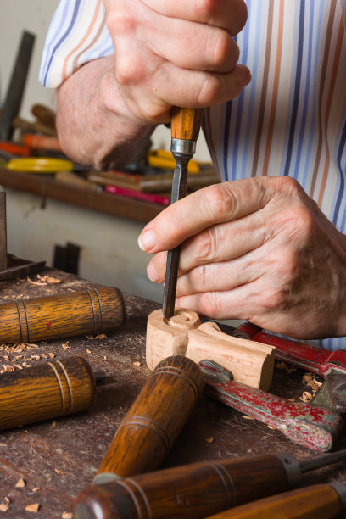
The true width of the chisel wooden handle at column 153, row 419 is 3cm.
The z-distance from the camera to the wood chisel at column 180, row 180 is 59cm.
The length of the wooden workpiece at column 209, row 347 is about 9cm.
